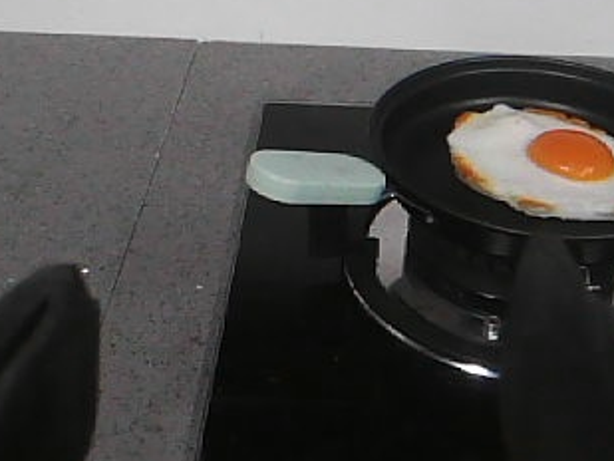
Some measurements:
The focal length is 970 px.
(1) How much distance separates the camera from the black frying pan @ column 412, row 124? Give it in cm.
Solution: I'd estimate 51.0 cm.
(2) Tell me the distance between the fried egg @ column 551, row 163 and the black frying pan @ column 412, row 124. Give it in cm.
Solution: Approximately 7.7 cm.
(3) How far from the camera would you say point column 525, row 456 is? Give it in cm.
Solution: It's roughly 11.5 cm from the lens.
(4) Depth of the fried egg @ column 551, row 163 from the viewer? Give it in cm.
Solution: I'd say 47.3 cm.
